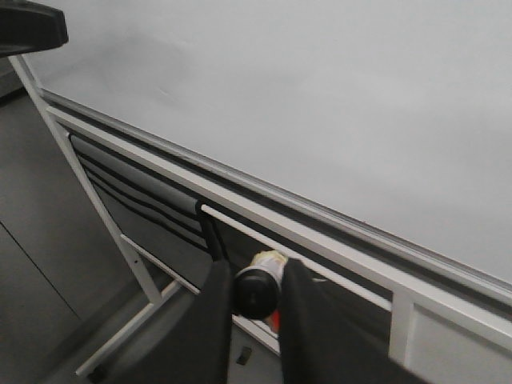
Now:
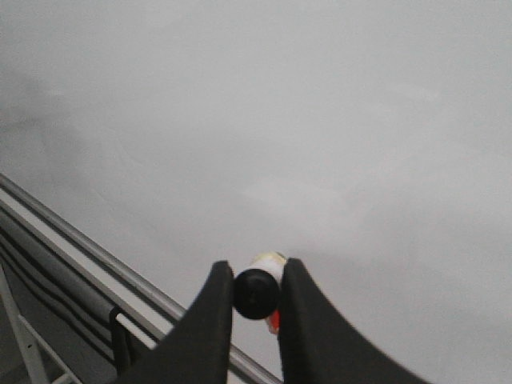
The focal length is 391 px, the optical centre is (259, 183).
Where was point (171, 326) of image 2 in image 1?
[250, 201]
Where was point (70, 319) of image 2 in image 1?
[164, 222]
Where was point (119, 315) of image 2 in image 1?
[203, 206]
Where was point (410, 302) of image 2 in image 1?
[473, 93]
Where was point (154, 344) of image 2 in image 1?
[238, 223]
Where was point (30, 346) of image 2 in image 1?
[136, 261]
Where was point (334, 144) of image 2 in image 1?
out of view
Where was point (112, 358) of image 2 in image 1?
[205, 246]
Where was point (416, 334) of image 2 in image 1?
[482, 126]
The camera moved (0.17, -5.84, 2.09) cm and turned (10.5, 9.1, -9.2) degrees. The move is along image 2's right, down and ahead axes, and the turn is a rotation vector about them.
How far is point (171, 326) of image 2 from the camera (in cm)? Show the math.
Same point in image 1: (250, 201)
Lens distortion: small
Corrected for the turn = (250, 201) rotated by (-10.5, -9.1, 9.2) degrees = (177, 268)
Parallax in y = 268 - 326 = -58 px
Pixels from centre = 268 - 183 = 85 px
Depth = (focal length * move down - pixels from centre * move ahead) / parallax = (391 * (-5.84) - 85 * 2.09) / (-58) = (-2283.44 - 177.65) / (-58) = -2461.09 / (-58) = 42.4 cm
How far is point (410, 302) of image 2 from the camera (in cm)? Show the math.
Same point in image 1: (473, 93)
Lens distortion: small
Corrected for the turn = (473, 93) rotated by (-10.5, -9.1, 9.2) degrees = (400, 197)
Parallax in y = 197 - 302 = -105 px
Pixels from centre = 197 - 183 = 14 px
Depth = (focal length * move down - pixels from centre * move ahead) / parallax = (391 * (-5.84) - 14 * 2.09) / (-105) = (-2283.44 - 29.26) / (-105) = -2312.7 / (-105) = 22.0 cm
